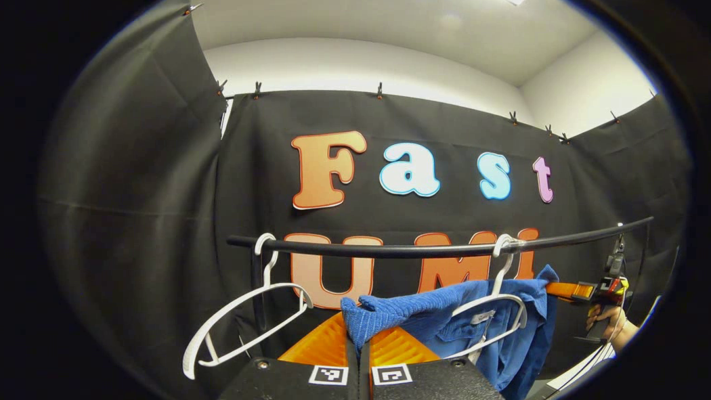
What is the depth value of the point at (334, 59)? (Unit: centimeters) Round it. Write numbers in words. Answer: one hundred thirty-three centimetres
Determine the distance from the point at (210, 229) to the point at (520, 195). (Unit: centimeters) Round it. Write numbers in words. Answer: one hundred twenty-three centimetres
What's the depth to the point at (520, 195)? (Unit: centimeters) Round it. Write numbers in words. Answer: seventy-four centimetres
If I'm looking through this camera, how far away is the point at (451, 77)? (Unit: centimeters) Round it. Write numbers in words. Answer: one hundred forty-five centimetres
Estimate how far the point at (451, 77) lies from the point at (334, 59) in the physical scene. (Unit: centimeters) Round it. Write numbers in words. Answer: one hundred centimetres
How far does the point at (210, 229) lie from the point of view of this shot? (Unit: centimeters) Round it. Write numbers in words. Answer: sixty-three centimetres
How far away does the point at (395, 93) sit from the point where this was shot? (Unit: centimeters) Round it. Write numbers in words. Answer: eighty-four centimetres
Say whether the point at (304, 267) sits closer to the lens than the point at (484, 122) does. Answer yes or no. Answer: yes
